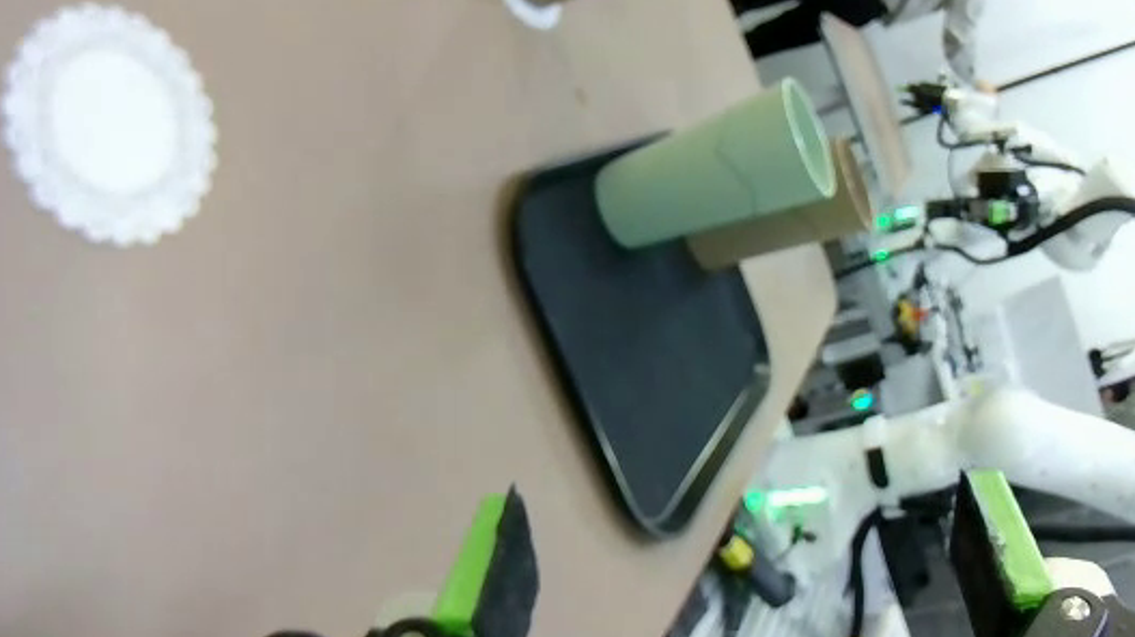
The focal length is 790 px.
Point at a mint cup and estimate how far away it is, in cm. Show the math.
Position in the image: (757, 162)
Endpoints: (692, 128), (734, 220)
Span in pixels = sqrt((734 - 692)**2 + (220 - 128)**2) = 101 px
Real span ~ 7.0 cm
Distance = focal length * real span / span in pixels = 790 * 7.0 / 101 = 54.8 cm
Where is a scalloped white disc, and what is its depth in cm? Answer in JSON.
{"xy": [106, 108], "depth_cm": 24.3}
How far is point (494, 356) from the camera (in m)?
0.419
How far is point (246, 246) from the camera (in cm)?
29.2
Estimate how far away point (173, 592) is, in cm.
21.0
